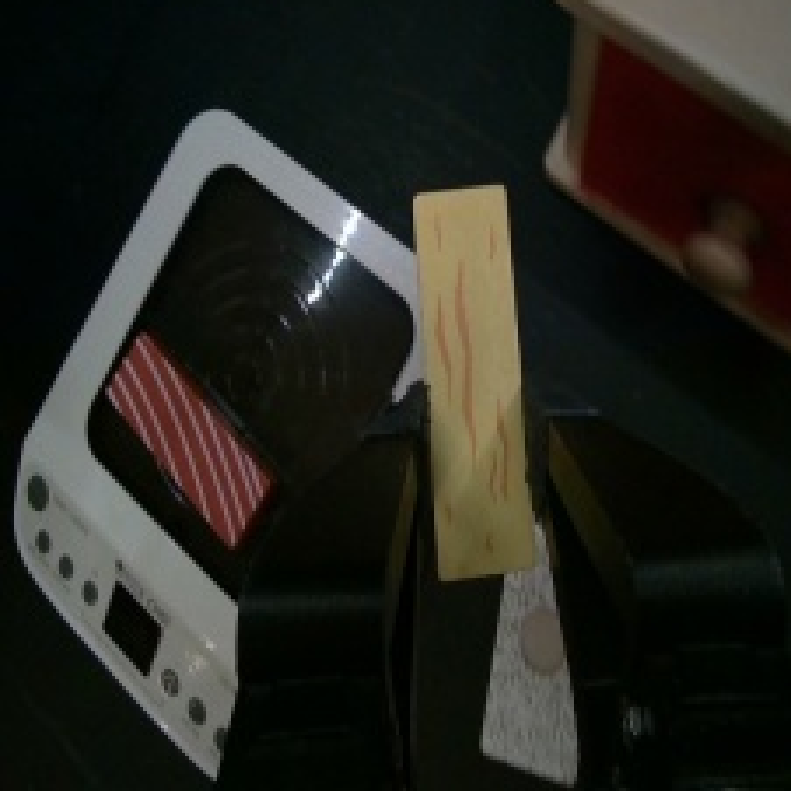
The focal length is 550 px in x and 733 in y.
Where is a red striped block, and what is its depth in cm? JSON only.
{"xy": [190, 442], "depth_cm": 22.9}
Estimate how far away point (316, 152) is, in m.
0.275
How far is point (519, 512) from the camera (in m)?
0.132
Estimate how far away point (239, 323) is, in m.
0.242
